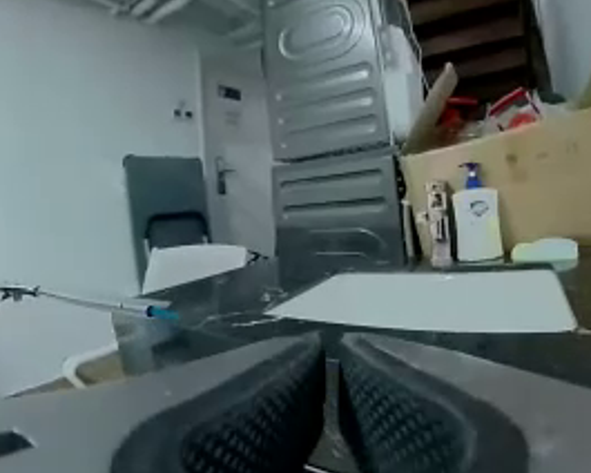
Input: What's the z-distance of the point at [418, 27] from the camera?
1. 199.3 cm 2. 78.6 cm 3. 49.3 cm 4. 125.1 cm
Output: 1
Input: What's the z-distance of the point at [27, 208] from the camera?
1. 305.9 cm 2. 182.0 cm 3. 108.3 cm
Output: 2
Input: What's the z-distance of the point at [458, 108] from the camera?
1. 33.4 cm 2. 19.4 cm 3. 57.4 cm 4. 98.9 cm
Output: 4
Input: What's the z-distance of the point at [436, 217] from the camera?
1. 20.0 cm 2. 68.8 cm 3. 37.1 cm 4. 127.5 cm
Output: 2
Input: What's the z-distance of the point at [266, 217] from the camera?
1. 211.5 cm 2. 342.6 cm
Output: 2
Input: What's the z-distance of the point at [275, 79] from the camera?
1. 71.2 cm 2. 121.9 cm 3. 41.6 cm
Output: 2
